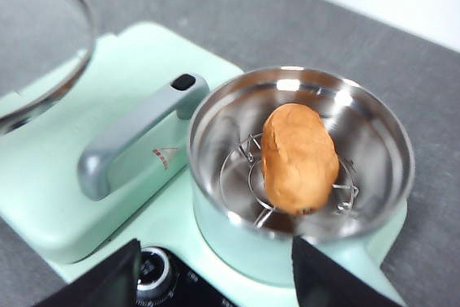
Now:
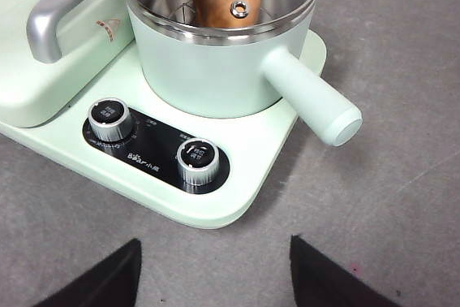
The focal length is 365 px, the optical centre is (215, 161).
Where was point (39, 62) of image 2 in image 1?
[84, 196]
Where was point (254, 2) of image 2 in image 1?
[331, 176]
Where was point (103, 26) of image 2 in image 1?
[159, 156]
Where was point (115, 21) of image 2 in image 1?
[172, 149]
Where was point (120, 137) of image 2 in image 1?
[155, 297]
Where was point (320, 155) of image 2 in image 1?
out of view
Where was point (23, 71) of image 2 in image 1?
[67, 206]
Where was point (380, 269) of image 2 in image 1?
out of view
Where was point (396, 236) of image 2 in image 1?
out of view
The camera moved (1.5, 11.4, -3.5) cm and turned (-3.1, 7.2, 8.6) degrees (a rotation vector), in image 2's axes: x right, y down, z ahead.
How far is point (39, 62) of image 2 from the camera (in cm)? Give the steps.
Match in image 1: (84, 196)
Lens distortion: small
Corrected for the turn = (84, 196) rotated by (3.1, -7.2, -8.6) degrees = (36, 201)
Shift in y = 201 - 62 = 139 px
Pixels from centre = 201 - 161 = 40 px
Depth = (focal length * move down - pixels from centre * move ahead) / shift = (365 * 11.4 - 40 * (-3.5)) / 139 = (4161 - (-140)) / 139 = 4301 / 139 = 30.9 cm
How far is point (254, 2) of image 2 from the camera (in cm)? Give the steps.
Match in image 1: (331, 176)
Lens distortion: small
Corrected for the turn = (331, 176) rotated by (3.1, -7.2, -8.6) degrees = (282, 143)
Shift in y = 143 - 2 = 141 px
Pixels from centre = 143 - 161 = -18 px
Depth = (focal length * move down - pixels from centre * move ahead) / shift = (365 * 11.4 - (-18) * (-3.5)) / 141 = (4161 - 63) / 141 = 4098 / 141 = 29.1 cm
